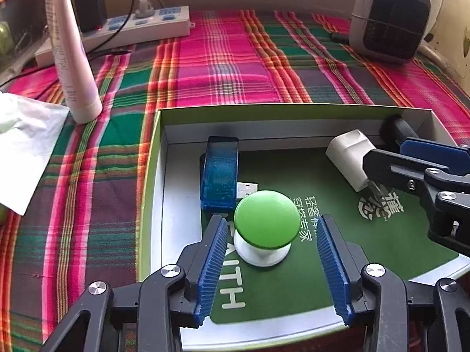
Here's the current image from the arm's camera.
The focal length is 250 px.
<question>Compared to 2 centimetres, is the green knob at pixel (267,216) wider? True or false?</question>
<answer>true</answer>
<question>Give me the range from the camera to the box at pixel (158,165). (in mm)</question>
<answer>Approximately 150 millimetres.</answer>
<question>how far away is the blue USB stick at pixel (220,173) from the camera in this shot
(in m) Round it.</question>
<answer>It's about 0.16 metres away.</answer>
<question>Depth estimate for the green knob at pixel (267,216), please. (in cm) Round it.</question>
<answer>It's roughly 12 centimetres from the lens.</answer>
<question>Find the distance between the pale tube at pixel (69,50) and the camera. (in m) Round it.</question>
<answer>Its depth is about 0.14 metres.</answer>
